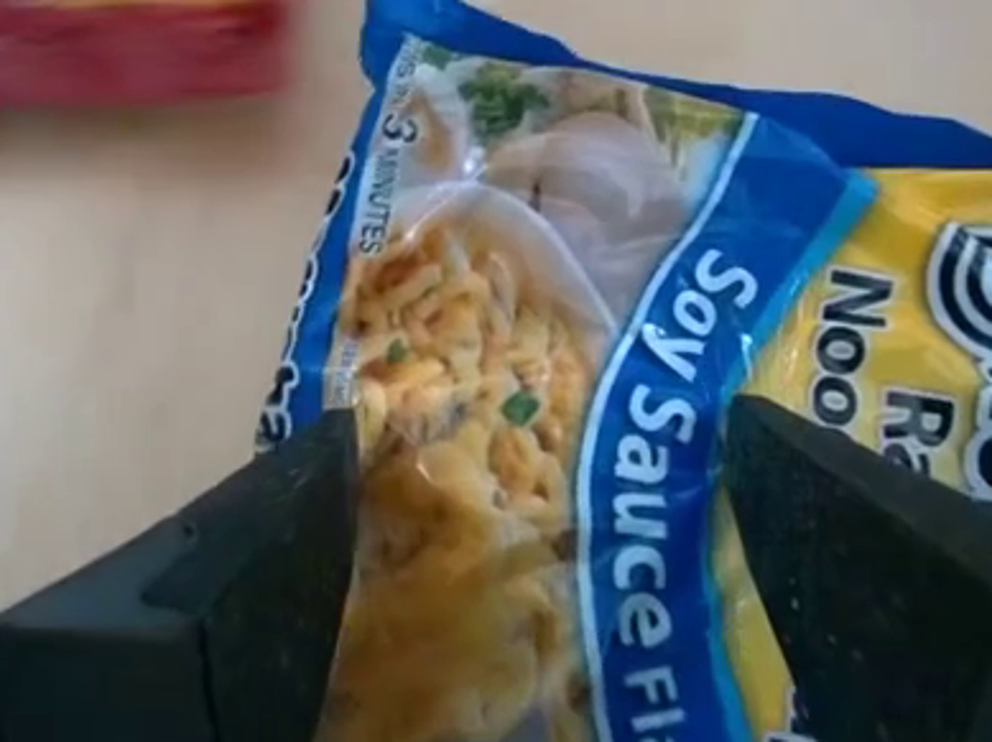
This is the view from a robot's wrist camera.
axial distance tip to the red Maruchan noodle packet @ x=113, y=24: 54 millimetres.
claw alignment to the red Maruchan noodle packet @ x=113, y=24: Left by 70 millimetres, up by 52 millimetres.
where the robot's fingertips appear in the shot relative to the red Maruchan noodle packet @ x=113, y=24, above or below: Below.
